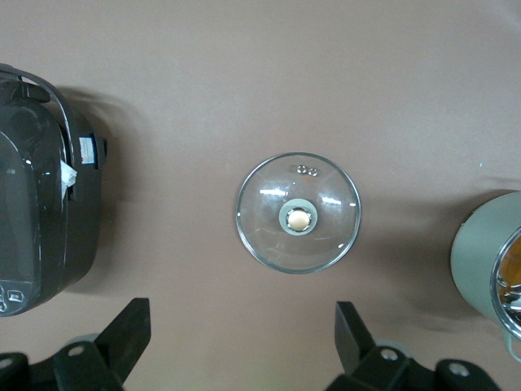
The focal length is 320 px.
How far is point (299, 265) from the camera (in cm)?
63.2
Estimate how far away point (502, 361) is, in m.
0.638
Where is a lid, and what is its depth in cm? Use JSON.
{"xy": [299, 213], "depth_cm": 56.3}
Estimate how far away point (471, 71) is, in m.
0.563
